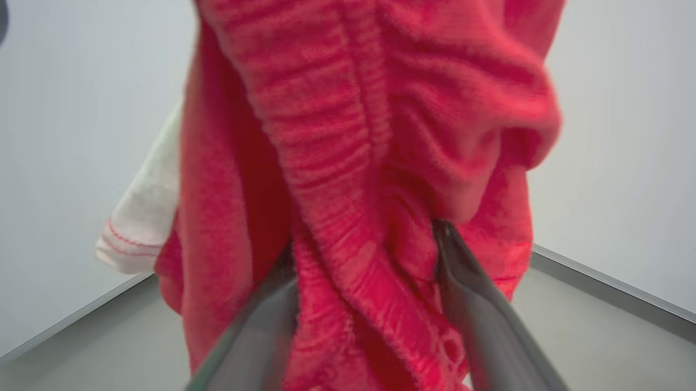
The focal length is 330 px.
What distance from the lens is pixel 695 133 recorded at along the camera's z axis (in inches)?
15.66

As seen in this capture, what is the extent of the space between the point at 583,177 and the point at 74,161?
2.499 ft

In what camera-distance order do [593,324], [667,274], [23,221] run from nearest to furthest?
[23,221] → [667,274] → [593,324]

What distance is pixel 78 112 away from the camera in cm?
43.5

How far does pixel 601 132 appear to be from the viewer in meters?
0.471

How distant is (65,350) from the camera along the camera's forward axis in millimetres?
563

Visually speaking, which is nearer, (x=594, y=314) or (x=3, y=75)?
(x=3, y=75)

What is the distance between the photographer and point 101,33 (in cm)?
42.1

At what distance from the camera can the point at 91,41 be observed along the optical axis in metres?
0.417

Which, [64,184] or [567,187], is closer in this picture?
[64,184]

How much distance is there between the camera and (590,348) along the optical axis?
0.537 metres

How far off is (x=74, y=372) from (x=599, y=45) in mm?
944

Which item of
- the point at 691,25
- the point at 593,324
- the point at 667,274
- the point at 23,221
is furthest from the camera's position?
the point at 593,324

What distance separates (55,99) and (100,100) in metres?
0.049

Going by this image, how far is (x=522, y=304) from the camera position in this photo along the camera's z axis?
0.607 meters

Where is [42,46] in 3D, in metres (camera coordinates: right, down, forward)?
(-0.361, -0.176, 0.385)

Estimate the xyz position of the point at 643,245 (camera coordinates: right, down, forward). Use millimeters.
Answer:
(482, 82, 497)

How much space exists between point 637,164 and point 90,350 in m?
0.938

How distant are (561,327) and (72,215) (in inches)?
32.27

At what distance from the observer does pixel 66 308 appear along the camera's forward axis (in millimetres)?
514

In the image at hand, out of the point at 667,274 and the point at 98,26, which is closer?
the point at 98,26

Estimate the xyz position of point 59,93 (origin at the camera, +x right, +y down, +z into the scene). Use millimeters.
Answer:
(-362, -128, 413)

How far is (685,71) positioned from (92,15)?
749 mm
